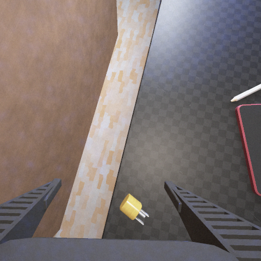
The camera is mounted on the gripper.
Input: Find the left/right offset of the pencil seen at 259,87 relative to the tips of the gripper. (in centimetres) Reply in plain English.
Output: With respect to the gripper tips, the lateral displacement of the pencil seen at 259,87 is 24.5 cm right.
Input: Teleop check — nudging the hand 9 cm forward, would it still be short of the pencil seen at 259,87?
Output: yep
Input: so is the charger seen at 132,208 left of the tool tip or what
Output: nope
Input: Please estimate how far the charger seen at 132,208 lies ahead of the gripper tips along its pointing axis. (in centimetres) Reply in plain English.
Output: Along the gripper's pointing direction, the charger seen at 132,208 lies ahead of the fingertips by 5.8 cm.
